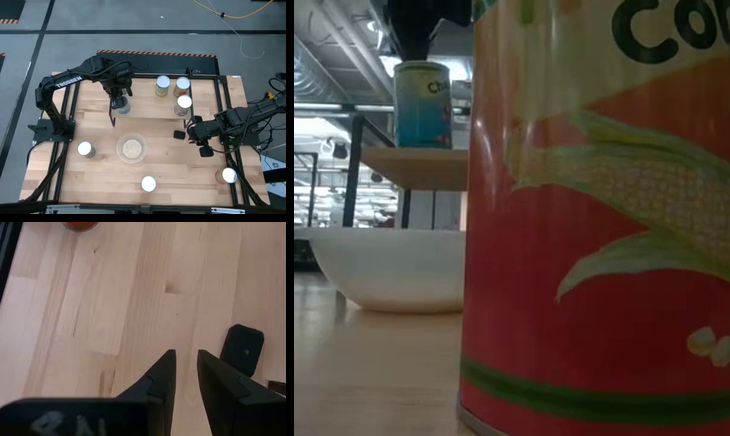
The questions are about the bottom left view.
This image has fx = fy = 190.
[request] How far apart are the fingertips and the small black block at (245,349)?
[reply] 14.5 centimeters
